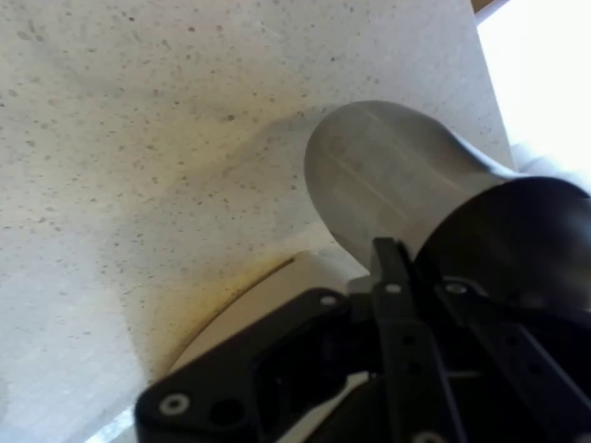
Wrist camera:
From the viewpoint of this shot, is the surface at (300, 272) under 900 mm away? Yes
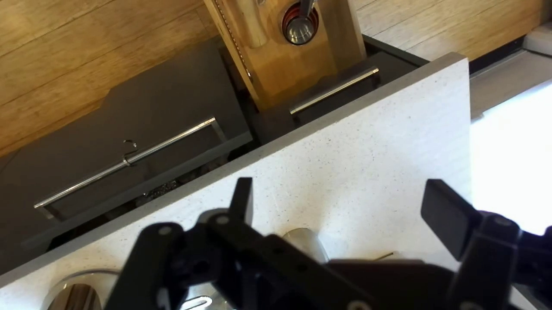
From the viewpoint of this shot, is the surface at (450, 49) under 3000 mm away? Yes
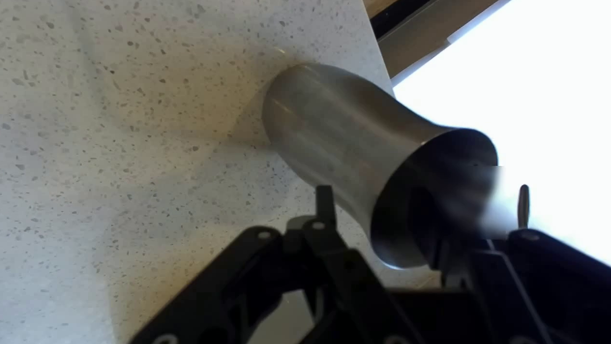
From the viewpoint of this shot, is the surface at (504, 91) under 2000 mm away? Yes
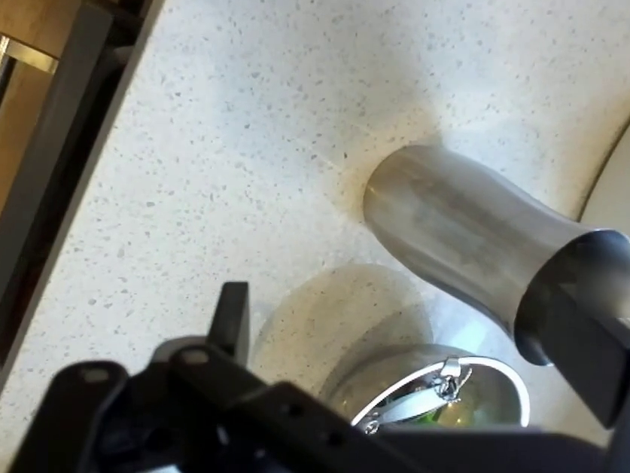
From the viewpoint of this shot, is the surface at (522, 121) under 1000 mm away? Yes
